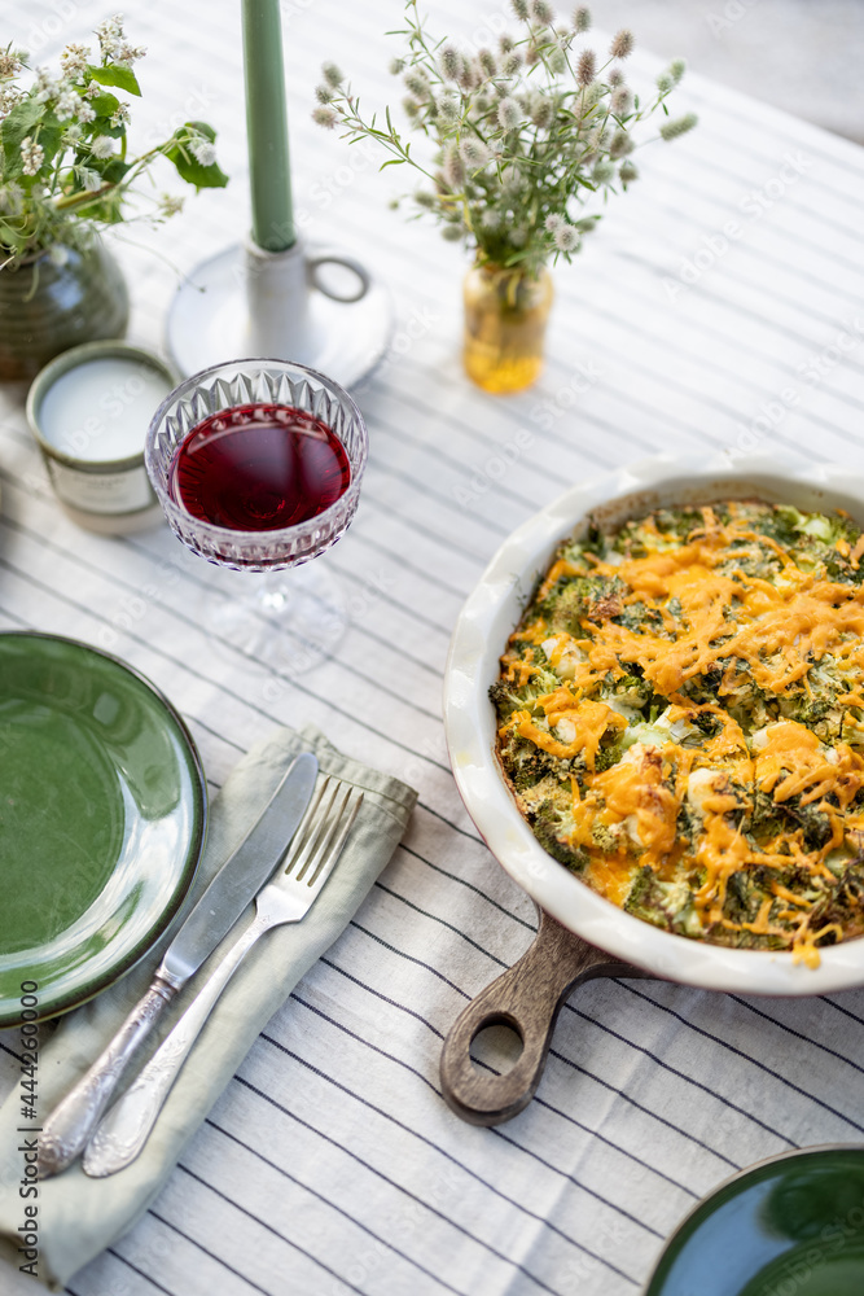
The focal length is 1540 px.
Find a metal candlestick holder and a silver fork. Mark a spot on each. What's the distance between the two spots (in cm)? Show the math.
Metal candlestick holder: at (281, 311), depth ~ 71.4 cm
Silver fork: at (184, 1033), depth ~ 58.7 cm
Gap in the image plane ~ 30.3 cm
Depth gap = 71.4 - 58.7 = 12.7 cm
Distance = sqrt(gap in the image plane**2 + depth gap**2) = sqrt(30.3**2 + 12.7**2) = 32.9 cm
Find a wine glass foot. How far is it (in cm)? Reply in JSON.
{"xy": [276, 617], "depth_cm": 70.0}
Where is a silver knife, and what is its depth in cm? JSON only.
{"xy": [179, 962], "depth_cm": 59.7}
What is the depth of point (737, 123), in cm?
83.3
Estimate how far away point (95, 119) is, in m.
0.622
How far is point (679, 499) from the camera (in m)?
0.670
